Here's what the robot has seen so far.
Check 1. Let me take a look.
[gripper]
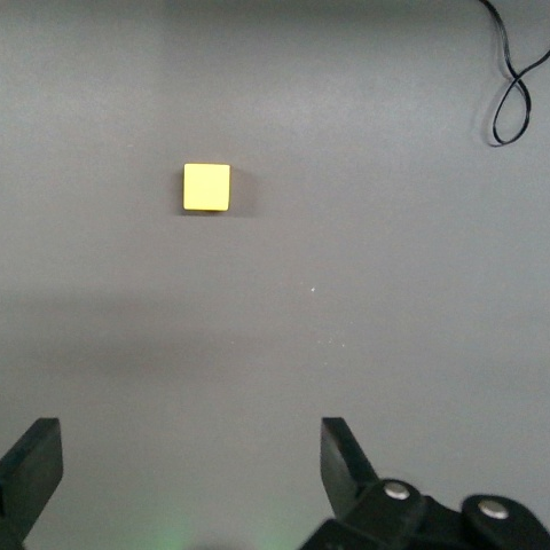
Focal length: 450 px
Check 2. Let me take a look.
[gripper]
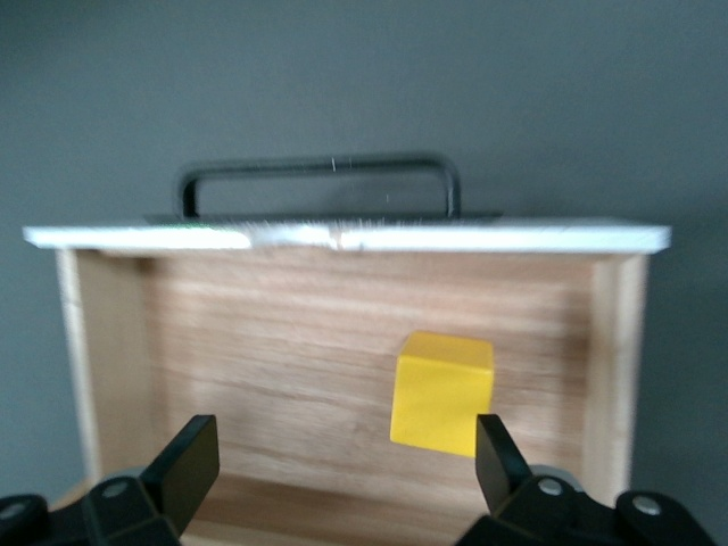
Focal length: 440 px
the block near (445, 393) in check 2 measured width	1.8 in.
